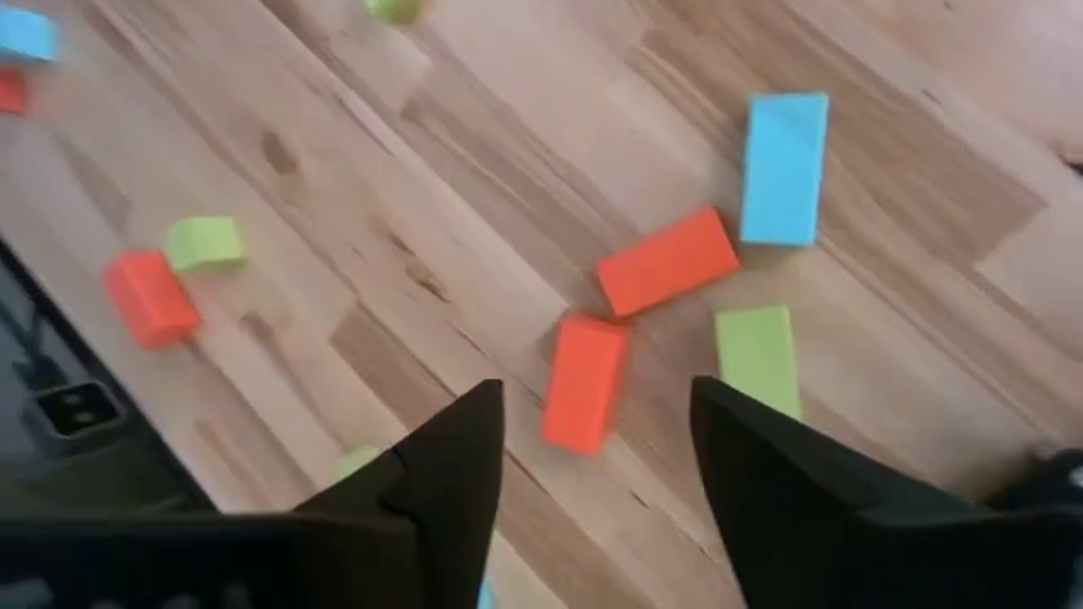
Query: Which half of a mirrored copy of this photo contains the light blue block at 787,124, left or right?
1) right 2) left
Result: 2
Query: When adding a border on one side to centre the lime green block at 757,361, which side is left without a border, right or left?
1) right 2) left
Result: 2
